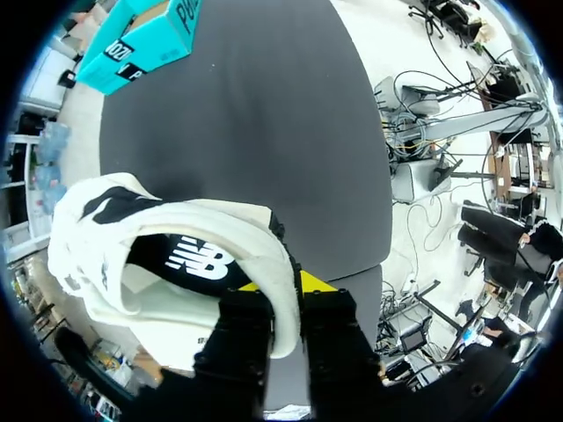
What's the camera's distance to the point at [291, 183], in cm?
Roughly 34.7 centimeters.

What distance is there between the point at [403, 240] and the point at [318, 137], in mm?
Somewhere around 1360 millimeters.

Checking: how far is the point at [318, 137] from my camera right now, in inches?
Estimated at 13.4 inches.

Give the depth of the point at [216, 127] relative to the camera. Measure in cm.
It's about 31.6 centimeters away.

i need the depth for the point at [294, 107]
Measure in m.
About 0.328 meters.

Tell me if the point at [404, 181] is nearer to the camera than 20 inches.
No

